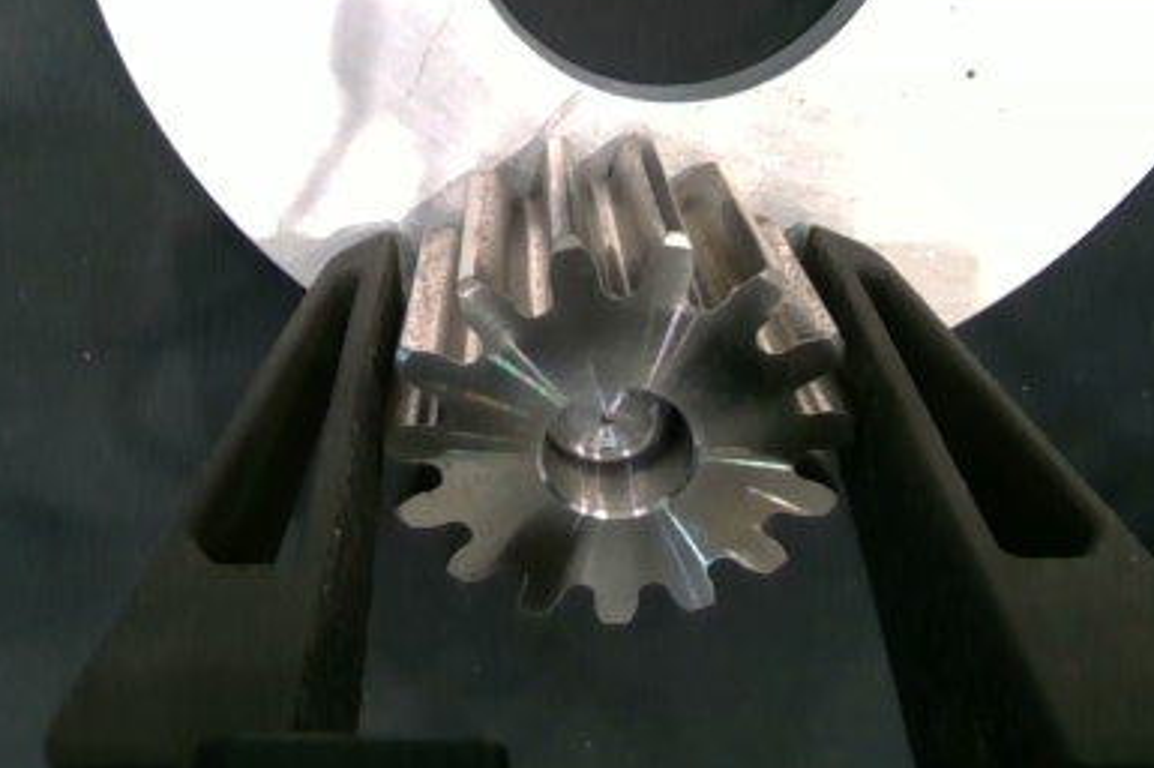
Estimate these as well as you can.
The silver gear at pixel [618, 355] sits 10.1 centimetres from the camera.
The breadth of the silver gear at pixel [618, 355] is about 4.6 centimetres.
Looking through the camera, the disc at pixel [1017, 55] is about 11.4 centimetres away.
